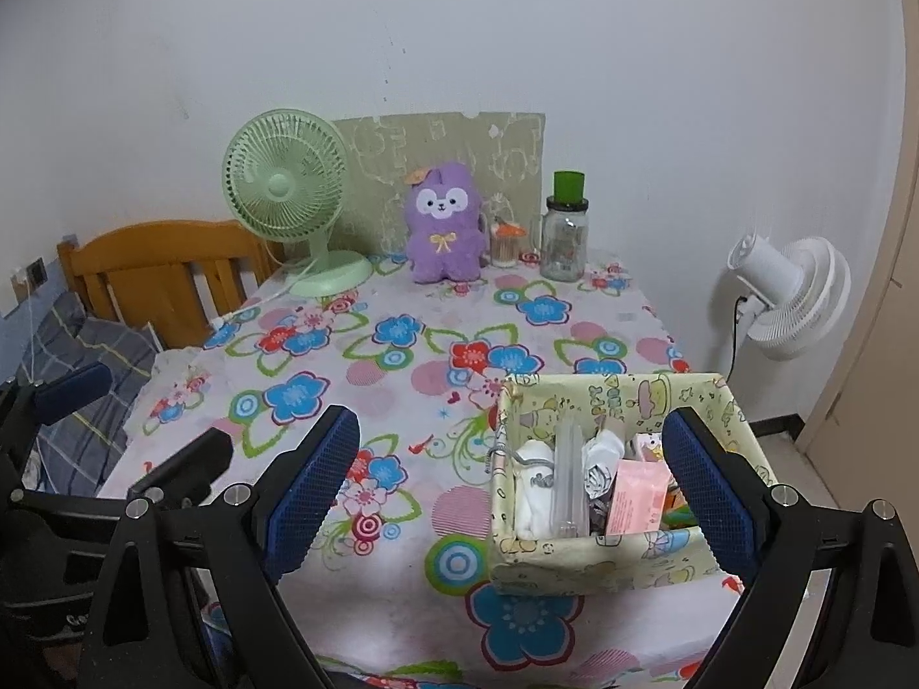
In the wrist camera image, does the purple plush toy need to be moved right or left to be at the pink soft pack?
right
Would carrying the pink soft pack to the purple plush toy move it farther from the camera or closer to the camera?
farther
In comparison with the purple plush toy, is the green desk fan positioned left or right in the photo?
left
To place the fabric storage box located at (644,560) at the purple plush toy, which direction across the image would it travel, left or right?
left
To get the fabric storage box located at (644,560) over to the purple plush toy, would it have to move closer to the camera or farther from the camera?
farther
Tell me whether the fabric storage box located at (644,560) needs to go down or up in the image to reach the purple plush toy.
up
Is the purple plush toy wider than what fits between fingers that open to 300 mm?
no
